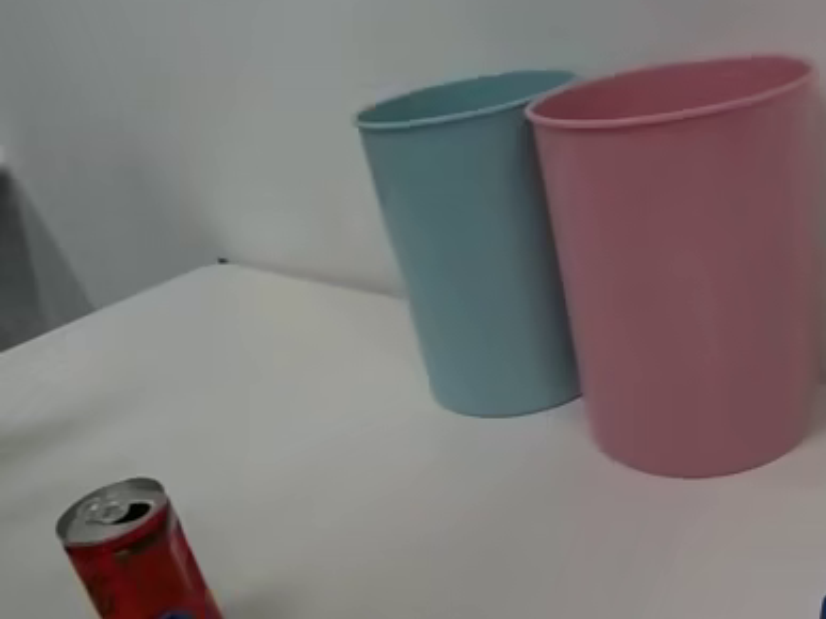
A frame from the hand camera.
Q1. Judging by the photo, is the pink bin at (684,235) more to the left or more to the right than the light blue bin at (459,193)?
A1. right

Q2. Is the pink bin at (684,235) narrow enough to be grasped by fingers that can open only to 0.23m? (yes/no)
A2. yes

